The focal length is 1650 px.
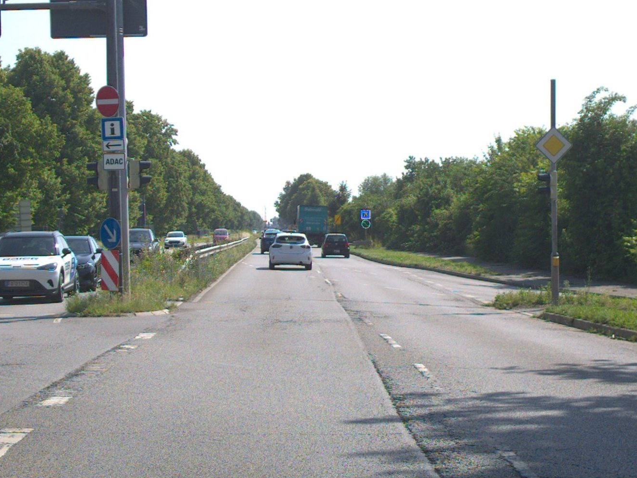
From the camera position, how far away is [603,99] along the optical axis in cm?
5866

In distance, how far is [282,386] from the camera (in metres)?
15.4

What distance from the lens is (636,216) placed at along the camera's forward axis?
188 ft

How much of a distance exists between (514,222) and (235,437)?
216 ft

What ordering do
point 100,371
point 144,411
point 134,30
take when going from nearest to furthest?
point 144,411 < point 100,371 < point 134,30

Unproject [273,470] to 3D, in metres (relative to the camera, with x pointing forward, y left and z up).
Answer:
(10.20, 0.28, -1.42)

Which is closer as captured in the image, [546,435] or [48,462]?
[48,462]

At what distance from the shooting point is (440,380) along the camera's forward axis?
1597 centimetres

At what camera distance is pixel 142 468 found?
10.4 m

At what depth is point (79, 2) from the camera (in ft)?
106

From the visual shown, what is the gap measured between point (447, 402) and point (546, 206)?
56.1 meters

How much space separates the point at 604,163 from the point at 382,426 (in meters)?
47.0

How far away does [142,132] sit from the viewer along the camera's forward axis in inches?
1220

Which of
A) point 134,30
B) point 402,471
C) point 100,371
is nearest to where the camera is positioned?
point 402,471

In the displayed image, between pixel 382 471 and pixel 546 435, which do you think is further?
pixel 546 435

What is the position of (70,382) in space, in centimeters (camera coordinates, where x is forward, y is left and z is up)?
(1587, 239, -137)

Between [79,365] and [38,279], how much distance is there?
18874mm

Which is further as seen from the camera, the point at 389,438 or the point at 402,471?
the point at 389,438

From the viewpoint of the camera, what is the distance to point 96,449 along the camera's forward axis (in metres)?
11.1

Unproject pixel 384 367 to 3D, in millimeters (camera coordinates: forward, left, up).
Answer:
(17580, -701, -1360)

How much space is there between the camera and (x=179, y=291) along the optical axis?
3610 centimetres

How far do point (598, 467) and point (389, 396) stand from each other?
14.9 ft

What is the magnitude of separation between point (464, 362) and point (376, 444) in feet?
22.8
